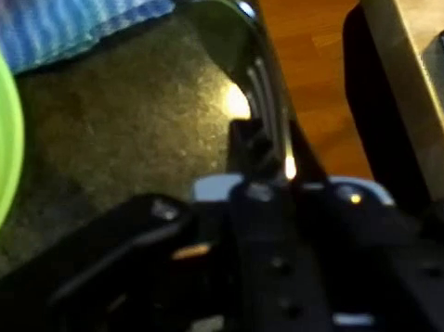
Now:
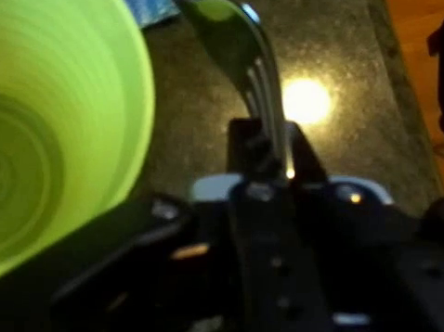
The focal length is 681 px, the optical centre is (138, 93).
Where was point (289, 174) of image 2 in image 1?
on the gripper
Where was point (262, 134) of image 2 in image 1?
on the gripper
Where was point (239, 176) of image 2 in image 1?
on the gripper
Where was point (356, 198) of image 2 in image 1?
on the gripper
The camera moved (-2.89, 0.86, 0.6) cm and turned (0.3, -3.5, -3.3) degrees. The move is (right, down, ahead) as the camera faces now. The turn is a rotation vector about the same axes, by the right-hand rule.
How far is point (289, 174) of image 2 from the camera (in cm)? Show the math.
In image 1: it moves with the camera, so can't triangulate
Depth by eye ~ 13.9 cm
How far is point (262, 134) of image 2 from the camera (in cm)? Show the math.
In image 1: it moves with the camera, so can't triangulate
Depth by eye ~ 15.6 cm
